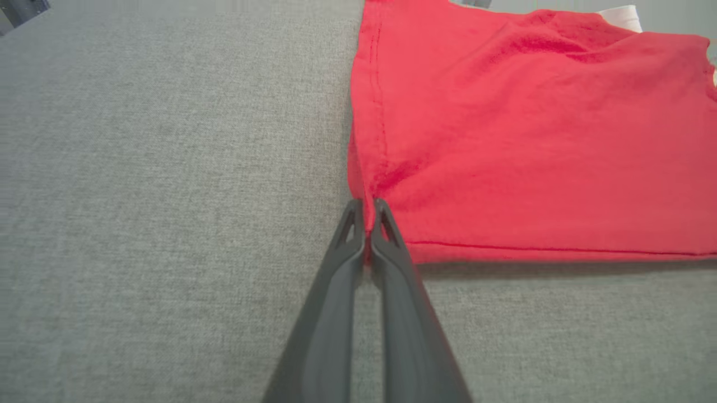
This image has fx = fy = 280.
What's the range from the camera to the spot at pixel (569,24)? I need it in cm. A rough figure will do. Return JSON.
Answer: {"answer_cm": 28}
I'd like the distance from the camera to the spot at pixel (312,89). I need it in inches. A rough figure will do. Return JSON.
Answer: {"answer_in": 7}
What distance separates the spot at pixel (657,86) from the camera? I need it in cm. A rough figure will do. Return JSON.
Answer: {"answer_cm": 23}
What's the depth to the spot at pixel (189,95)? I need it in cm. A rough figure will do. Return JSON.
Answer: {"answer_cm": 16}
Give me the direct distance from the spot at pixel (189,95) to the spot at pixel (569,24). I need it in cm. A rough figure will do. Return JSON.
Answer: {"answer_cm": 37}
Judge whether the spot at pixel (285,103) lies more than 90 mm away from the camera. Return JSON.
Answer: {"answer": true}
